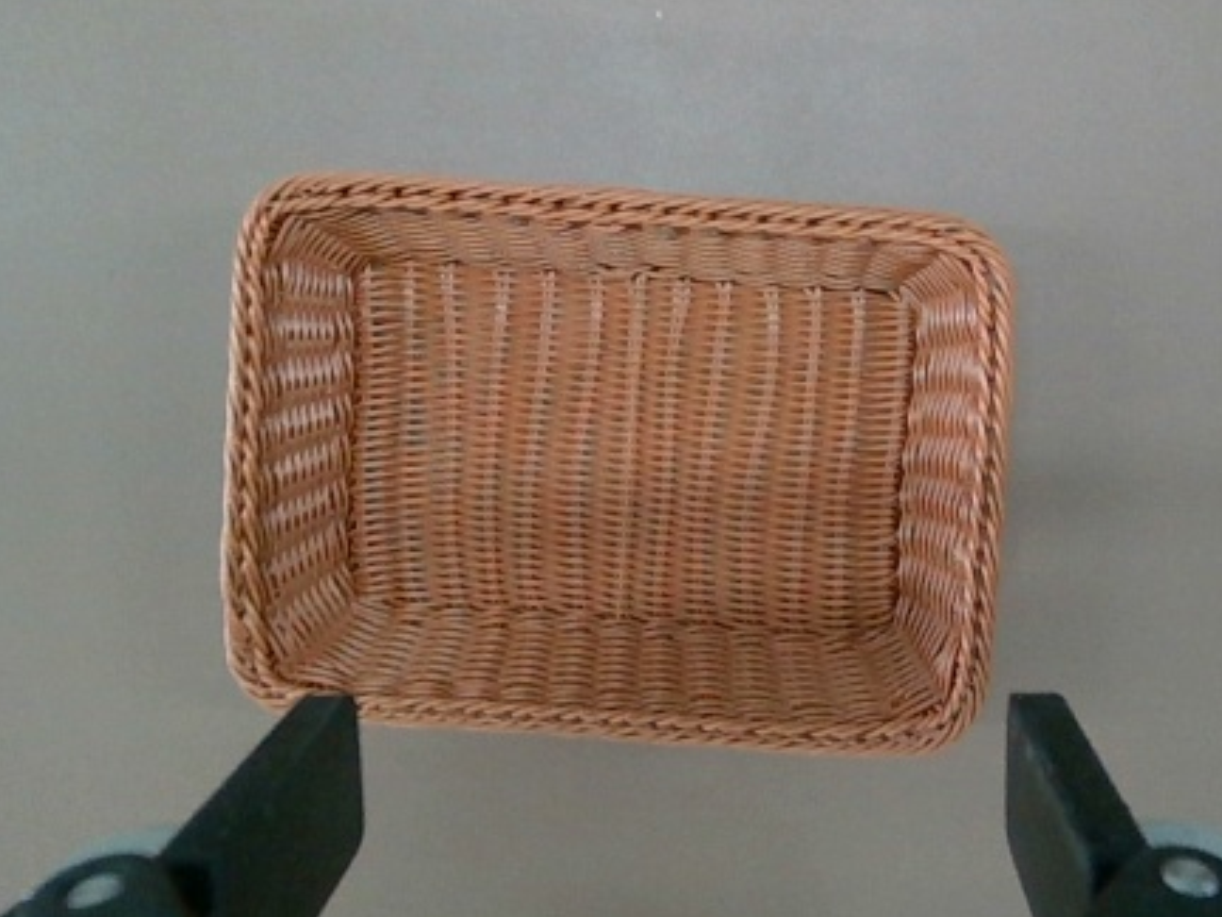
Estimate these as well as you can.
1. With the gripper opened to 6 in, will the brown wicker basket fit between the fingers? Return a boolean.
false
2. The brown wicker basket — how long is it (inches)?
13.4
